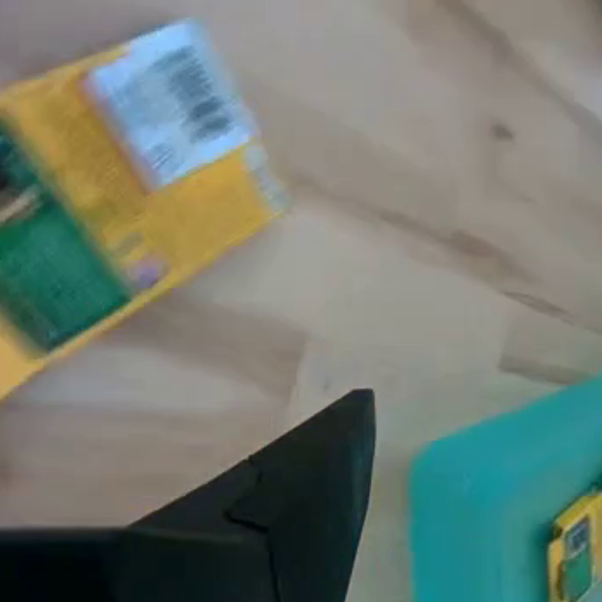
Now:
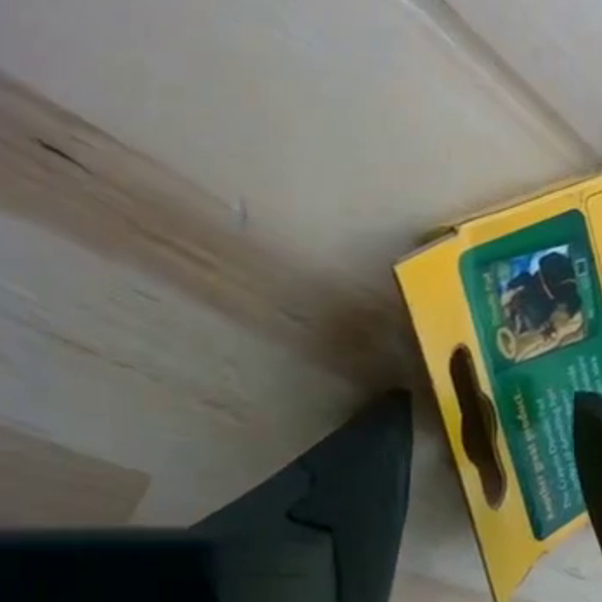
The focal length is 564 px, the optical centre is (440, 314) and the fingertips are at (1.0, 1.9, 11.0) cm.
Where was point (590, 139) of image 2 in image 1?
[13, 38]
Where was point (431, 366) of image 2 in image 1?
out of view
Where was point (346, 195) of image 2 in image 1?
out of view
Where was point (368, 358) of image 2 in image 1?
out of view
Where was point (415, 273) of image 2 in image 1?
out of view
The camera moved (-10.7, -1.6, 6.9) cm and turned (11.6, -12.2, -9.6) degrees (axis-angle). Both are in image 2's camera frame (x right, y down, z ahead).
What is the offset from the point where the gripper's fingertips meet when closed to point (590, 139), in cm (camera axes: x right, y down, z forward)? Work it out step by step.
Same point in image 1: (13, 38)
Lens distortion: small
Without the rotation = (13, 38) rotated by (-11.6, 12.2, 9.6) degrees = (233, 145)
Parallax in x = 233 - 590 = -357 px
Pixels from centre = 233 - 440 = -207 px
Depth = (focal length × move right - pixels from centre × move ahead) / parallax = (564 × (-10.7) - (-207) × 6.9) / (-357) = (-6034.8 - (-1428.3)) / (-357) = -4606.5 / (-357) = 12.9 cm
Right of the camera = (x - centre x) × depth / focal length = (590 - 440) × 12.9 / 564 = 3.4 cm
Down from the camera = (y - centre y) × depth / focal length = (139 - 314) × 12.9 / 564 = -4.0 cm
Offset = (right, down, depth) - fingertips = (3.4, -4.0, 12.9) - (1.0, 1.9, 11.0) = (2.4, -5.9, 1.9) cm
If I closed now, would that point be between the fingertips? no
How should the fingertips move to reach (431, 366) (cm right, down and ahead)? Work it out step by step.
Same point in image 1: out of view, so can't triangulate
Estimated depth ≈ 9.8 cm
Right of the camera = (x - centre x) × depth / focal length = (431 - 440) × 9.8 / 564 = -0.2 cm
Down from the camera = (y - centre y) × depth / focal length = (366 - 314) × 9.8 / 564 = 0.9 cm
Offset = (right, down, depth) - fingertips = (-0.2, 0.9, 9.8) - (1.0, 1.9, 11.0) = (-1.2, -1.0, -1.2) cm
If I closed now, would that point be between the fingertips? maybe
